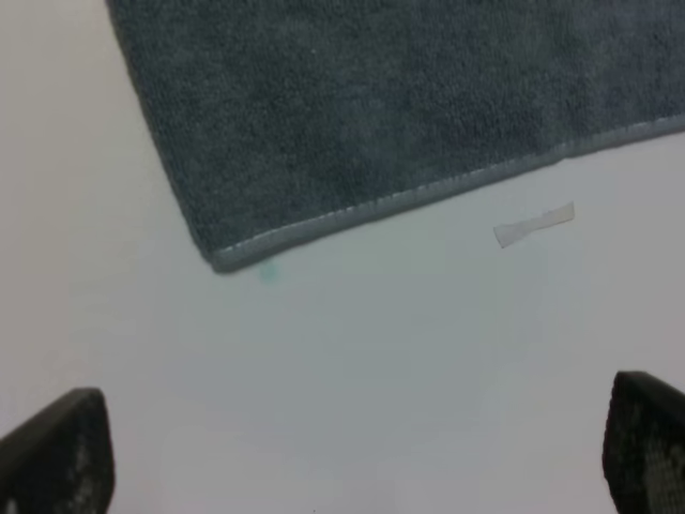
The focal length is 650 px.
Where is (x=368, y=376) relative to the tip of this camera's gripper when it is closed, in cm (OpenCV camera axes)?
(0.8, 2.2, 16.4)

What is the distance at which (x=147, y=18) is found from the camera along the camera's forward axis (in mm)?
240

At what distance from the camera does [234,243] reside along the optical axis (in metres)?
0.25

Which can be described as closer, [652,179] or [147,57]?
[147,57]

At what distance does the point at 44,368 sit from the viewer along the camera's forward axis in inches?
9.71

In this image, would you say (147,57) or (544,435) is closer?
(147,57)

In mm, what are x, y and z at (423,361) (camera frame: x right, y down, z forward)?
(35, 46, 290)

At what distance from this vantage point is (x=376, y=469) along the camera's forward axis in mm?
289

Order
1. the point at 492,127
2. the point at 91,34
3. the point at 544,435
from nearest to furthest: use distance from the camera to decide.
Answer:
1. the point at 91,34
2. the point at 492,127
3. the point at 544,435

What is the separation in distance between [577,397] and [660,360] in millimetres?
50

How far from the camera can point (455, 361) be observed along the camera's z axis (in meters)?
0.29

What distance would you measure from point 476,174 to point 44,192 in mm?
172

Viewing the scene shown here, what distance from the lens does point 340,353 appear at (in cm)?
27.9

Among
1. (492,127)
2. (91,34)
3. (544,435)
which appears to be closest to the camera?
(91,34)

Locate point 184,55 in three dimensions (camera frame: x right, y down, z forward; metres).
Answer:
(-0.059, -0.075, 0.244)

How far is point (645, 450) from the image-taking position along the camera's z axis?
0.11 meters

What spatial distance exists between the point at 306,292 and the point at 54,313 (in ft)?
0.32

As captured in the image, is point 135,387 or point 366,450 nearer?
point 135,387

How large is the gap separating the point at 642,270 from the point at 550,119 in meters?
0.09

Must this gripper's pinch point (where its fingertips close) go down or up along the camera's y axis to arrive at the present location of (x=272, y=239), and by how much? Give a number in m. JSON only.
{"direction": "up", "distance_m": 0.037}

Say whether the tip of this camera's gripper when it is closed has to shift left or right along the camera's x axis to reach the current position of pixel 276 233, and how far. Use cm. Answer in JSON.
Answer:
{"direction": "left", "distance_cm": 2.9}

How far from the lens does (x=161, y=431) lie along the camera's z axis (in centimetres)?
26.1

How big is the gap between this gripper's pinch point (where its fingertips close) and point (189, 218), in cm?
15.2

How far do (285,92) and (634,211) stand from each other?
176mm

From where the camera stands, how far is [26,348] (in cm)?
24.4

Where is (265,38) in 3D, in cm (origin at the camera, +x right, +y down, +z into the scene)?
(-3.0, -8.3, 25.0)

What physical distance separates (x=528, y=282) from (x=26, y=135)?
0.22 m
